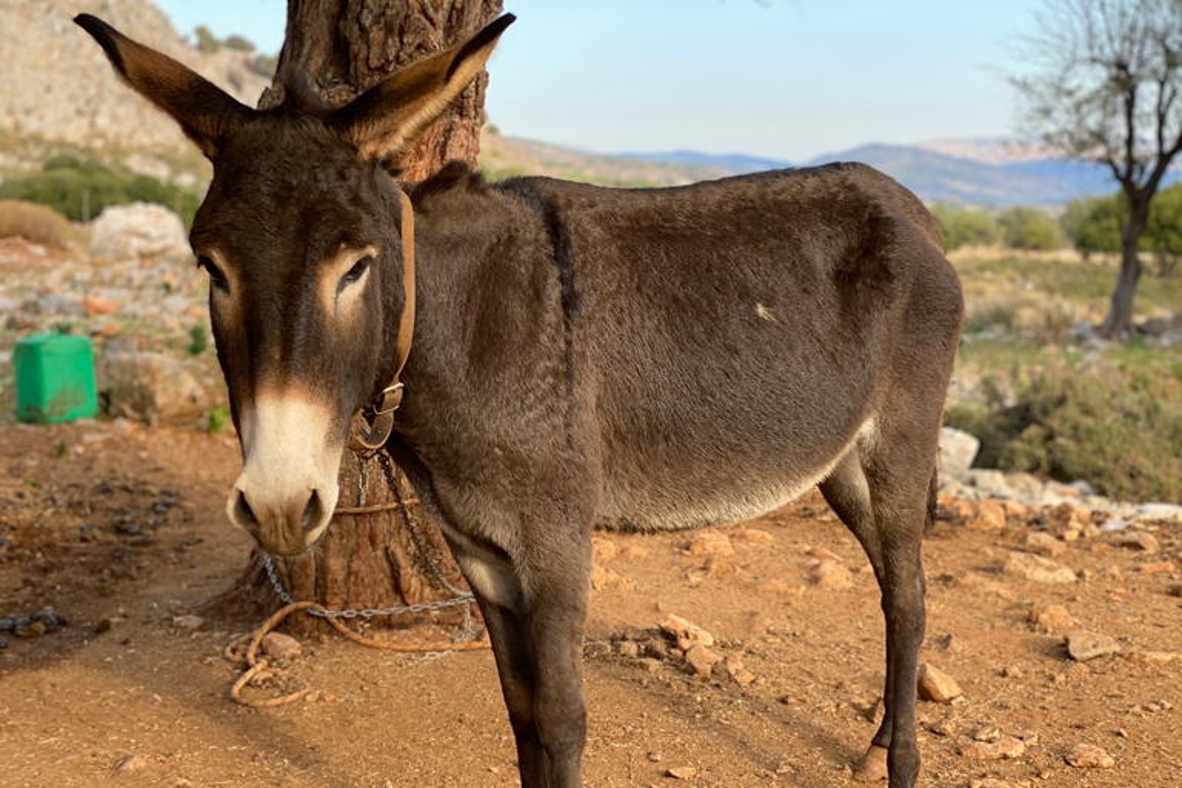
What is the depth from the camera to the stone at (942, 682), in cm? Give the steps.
Edges: (916, 688), (961, 688)
Physical span parallel to the image plane ≈ 19.5 cm
Span in the image = 961 − 916 = 45 px
Focal length ≈ 930 px
Distance from the camera = focal length × physical span ÷ span in the image = 930 × 19.5 ÷ 45 = 403.0 cm
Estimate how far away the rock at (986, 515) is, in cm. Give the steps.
Edges: (965, 522), (1006, 522)
Physical span parallel to the image plane ≈ 28.2 cm
Span in the image = 1006 − 965 = 41 px
Distance from the camera = focal length × physical span ÷ span in the image = 930 × 28.2 ÷ 41 = 639.7 cm
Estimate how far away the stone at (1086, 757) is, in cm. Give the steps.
Edges: (1063, 757), (1115, 759)
Physical span parallel to the image plane ≈ 19.1 cm
Span in the image = √((1115 − 1063)² + (759 − 757)²) = 52 px
Distance from the camera = focal length × physical span ÷ span in the image = 930 × 19.1 ÷ 52 = 341.6 cm
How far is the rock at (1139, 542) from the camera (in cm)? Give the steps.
Edges: (1119, 538), (1160, 549)
Physical span parallel to the image plane ≈ 26.5 cm
Span in the image = √((1160 − 1119)² + (549 − 538)²) = 42 px
Distance from the camera = focal length × physical span ÷ span in the image = 930 × 26.5 ÷ 42 = 586.8 cm
